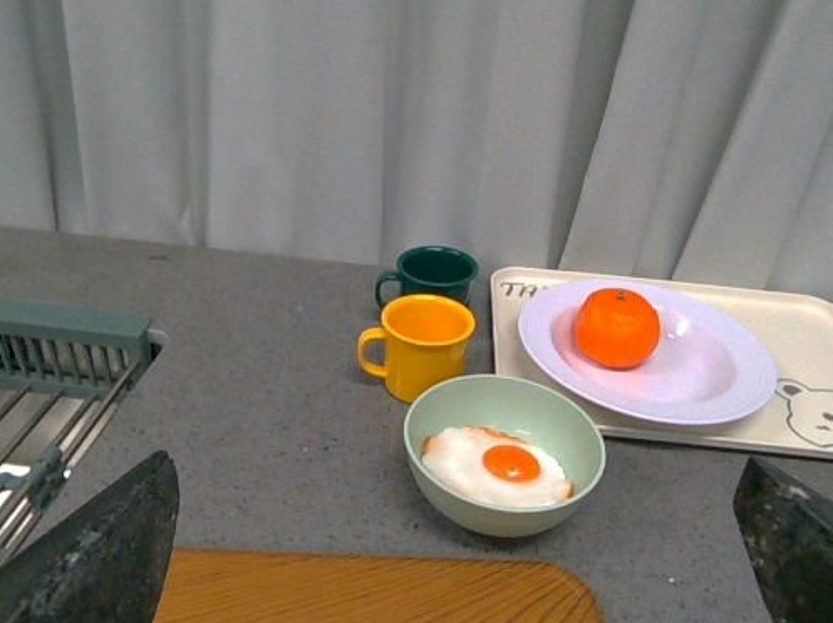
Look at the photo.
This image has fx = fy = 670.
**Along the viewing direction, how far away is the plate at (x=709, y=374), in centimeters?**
60.8 centimeters

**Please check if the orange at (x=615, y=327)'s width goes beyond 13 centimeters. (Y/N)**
N

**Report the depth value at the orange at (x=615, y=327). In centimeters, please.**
57.6 centimeters

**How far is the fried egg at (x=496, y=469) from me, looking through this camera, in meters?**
0.459 meters

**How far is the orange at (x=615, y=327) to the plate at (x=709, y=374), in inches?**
4.4 inches

